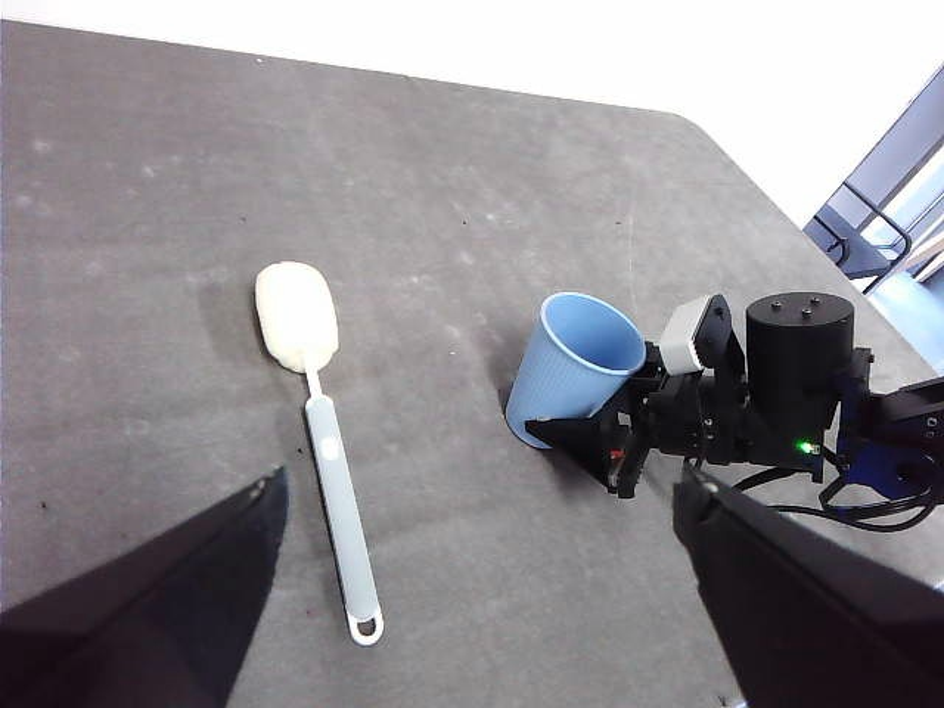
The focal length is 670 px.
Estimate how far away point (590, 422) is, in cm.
48.1
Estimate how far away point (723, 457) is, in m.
0.438
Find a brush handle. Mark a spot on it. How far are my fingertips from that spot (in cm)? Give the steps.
Where the fingertips would meet: pixel (482, 490), depth ≈ 13.3 cm
Brush handle: pixel (356, 574), depth ≈ 39.8 cm
Ahead = object depth − fingertip depth = 39.8 − 13.3 = 26.5 cm
Right of the fingertips ≈ -7.5 cm
Down from the fingertips ≈ 10.3 cm
Total distance = √(ahead² + right² + down²) = √(26.5² + (-7.5)² + 10.3²) = 29.4 cm
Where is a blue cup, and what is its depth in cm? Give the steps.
Pixel: (581, 335)
Edge pixels: (507, 419), (616, 310)
Apparent span = √((616 − 507)² + (419 − 310)²) = 154 px
Physical span ≈ 12.2 cm
Distance = focal length × physical span ÷ apparent span = 670 × 12.2 ÷ 154 = 53.1 cm
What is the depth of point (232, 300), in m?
0.520
